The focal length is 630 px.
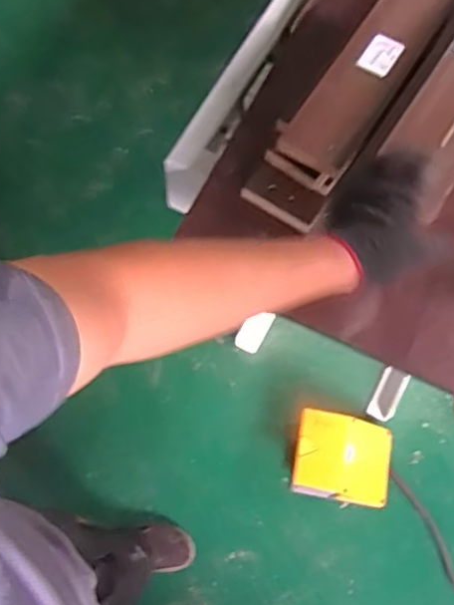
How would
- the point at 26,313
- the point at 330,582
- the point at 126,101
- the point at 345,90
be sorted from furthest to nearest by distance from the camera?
1. the point at 126,101
2. the point at 330,582
3. the point at 345,90
4. the point at 26,313

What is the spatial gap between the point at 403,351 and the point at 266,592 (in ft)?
2.828

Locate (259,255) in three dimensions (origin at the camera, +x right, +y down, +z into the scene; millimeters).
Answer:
(27, -39, 535)

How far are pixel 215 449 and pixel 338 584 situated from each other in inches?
16.23

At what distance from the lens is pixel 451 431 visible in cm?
155.5

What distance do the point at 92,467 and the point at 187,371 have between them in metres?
0.326

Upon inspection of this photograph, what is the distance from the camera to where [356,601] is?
1.419m

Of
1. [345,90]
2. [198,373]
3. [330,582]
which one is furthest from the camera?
[198,373]

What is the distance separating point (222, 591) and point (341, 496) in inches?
13.68

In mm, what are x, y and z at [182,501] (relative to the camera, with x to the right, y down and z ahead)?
(-104, 465, 1458)

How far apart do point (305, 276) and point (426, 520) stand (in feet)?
3.794

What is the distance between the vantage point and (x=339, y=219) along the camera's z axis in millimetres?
614

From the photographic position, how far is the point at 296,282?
55.2 cm

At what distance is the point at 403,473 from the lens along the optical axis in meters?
1.526

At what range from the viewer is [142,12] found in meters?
1.970

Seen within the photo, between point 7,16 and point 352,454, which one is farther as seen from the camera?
point 7,16

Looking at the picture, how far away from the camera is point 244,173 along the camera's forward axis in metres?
0.884

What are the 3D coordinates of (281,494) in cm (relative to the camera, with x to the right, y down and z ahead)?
(12.7, 45.2, 147.9)

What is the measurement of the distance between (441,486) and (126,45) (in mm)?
1504

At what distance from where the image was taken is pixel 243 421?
153.3 cm

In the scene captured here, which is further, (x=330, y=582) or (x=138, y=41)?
(x=138, y=41)

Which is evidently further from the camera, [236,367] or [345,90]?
[236,367]

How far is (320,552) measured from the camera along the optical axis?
1455 mm
